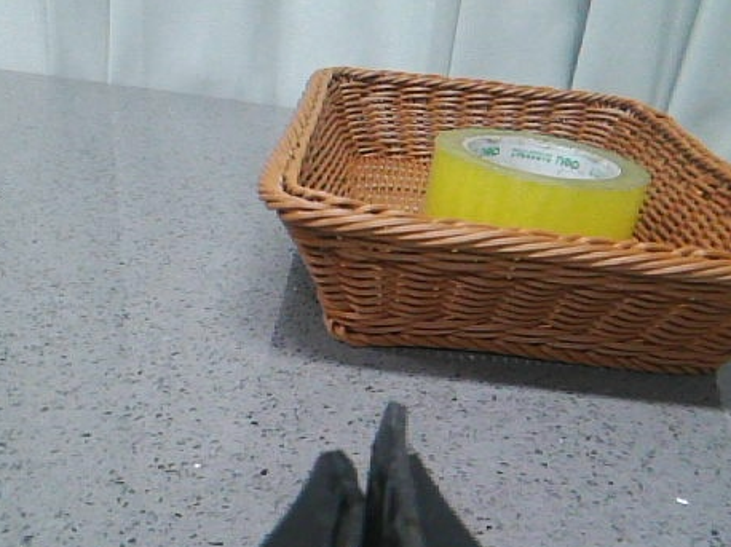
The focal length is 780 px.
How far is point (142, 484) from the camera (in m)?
0.238
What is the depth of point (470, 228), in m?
0.282
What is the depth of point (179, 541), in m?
0.218
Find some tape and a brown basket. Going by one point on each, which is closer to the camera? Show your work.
Tape: pixel (493, 176), depth ≈ 36.5 cm
Brown basket: pixel (723, 262), depth ≈ 28.4 cm
Comparison: 28.4 < 36.5
Closer to the camera: brown basket
